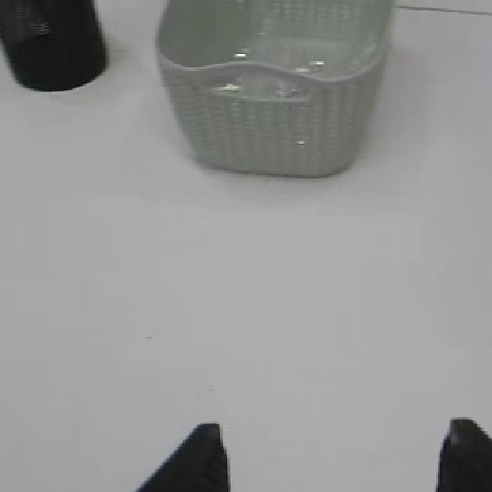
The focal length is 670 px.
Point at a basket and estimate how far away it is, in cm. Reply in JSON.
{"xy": [273, 129], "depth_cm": 44.1}
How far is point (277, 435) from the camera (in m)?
0.363
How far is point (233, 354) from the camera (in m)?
0.394
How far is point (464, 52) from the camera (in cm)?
58.5
